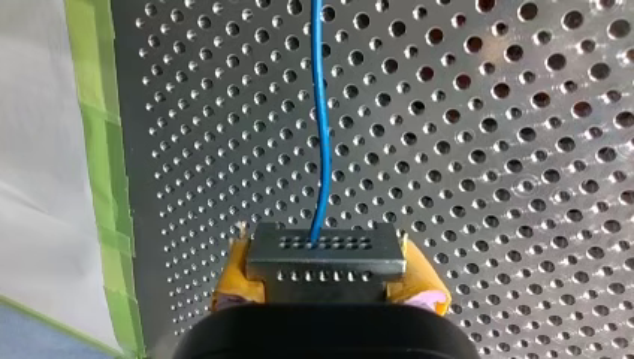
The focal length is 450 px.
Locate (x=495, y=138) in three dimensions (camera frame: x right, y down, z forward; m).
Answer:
(0.098, -0.030, 0.252)

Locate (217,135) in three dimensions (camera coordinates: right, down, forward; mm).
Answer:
(-73, -41, 324)

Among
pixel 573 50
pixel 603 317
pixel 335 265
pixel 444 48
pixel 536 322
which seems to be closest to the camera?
pixel 335 265

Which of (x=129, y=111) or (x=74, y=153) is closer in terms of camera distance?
(x=129, y=111)

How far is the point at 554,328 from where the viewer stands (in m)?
0.302

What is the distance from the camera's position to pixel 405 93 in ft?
0.846

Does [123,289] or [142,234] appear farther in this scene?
[123,289]

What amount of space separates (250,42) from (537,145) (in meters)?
0.177

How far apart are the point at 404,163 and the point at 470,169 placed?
0.134 feet

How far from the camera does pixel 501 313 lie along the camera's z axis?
1.029 feet

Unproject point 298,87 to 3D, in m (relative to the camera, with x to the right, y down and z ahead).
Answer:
(-0.013, -0.065, 0.281)

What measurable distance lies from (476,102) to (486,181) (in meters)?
0.048

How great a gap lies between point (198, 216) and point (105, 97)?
0.379 feet

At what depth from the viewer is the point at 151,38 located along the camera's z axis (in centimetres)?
30.3

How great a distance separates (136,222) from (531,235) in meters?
0.326

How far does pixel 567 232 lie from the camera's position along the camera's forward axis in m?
0.265

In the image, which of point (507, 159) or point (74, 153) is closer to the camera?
point (507, 159)

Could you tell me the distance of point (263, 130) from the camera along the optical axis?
31.0cm

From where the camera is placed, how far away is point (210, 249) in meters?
0.393

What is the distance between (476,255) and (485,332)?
70mm

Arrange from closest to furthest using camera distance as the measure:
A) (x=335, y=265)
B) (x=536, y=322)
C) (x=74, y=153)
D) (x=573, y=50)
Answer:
(x=335, y=265)
(x=573, y=50)
(x=536, y=322)
(x=74, y=153)

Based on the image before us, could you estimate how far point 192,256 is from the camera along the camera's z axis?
1.336 ft

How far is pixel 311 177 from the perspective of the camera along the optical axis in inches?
12.28
